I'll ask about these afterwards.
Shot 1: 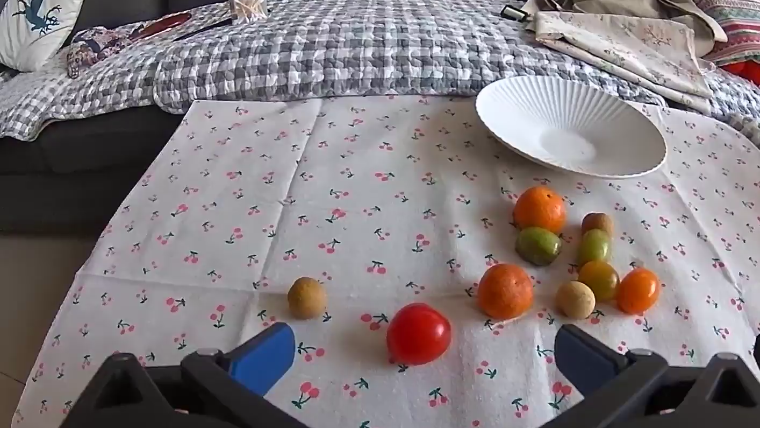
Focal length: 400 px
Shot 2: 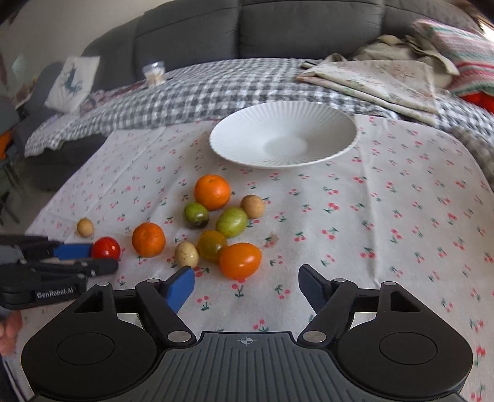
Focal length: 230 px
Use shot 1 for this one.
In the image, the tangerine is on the right.
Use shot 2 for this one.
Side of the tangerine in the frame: left.
